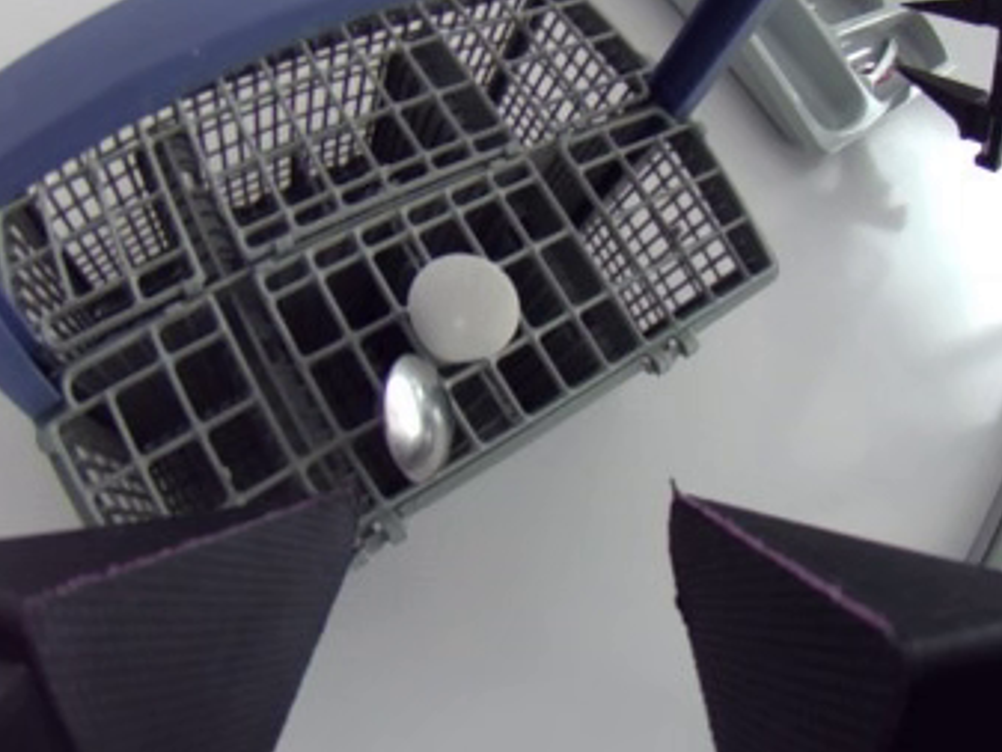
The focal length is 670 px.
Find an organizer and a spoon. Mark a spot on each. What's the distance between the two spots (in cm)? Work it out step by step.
Organizer: at (173, 206), depth ~ 15.7 cm
Spoon: at (417, 429), depth ~ 15.2 cm
Offset across the image ~ 8.9 cm
Depth offset = 15.7 - 15.2 = 0.5 cm
Distance = sqrt(offset across the image**2 + depth offset**2) = sqrt(8.9**2 + 0.5**2) = 8.9 cm
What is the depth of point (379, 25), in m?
0.199
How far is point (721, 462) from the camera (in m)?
0.329
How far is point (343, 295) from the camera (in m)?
0.174
